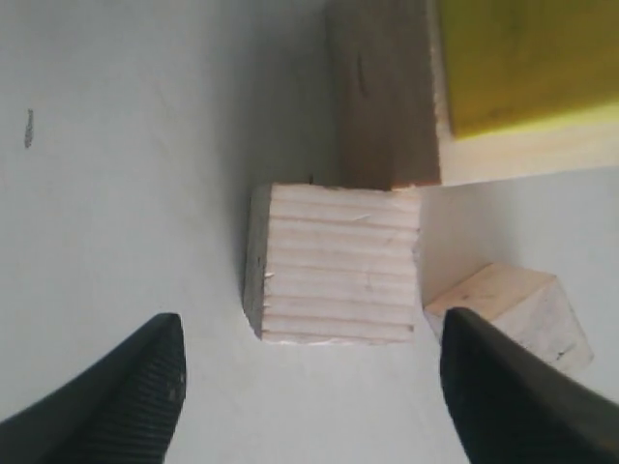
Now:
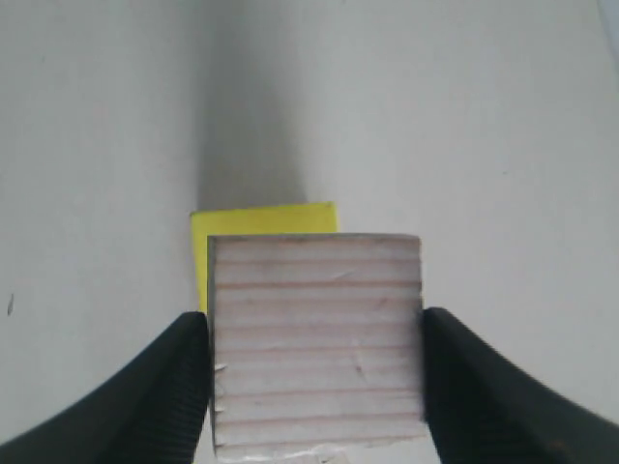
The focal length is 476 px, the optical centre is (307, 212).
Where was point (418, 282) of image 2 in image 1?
moved
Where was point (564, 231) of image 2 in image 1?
out of view
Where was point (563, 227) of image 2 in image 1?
out of view
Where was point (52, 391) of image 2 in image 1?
[124, 257]
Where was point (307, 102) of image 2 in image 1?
out of view
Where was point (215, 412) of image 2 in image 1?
moved
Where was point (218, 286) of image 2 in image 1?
moved
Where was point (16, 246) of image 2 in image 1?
[33, 16]
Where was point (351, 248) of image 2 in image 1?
moved
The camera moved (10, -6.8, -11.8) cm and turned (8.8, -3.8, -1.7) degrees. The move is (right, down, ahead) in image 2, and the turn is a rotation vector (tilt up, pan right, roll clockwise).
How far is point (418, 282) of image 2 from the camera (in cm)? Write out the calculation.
In image 1: it moved, so can't triangulate
Depth: about 11.4 cm
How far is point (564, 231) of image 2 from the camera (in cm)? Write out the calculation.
In image 1: out of view, so can't triangulate
Depth: about 37.9 cm
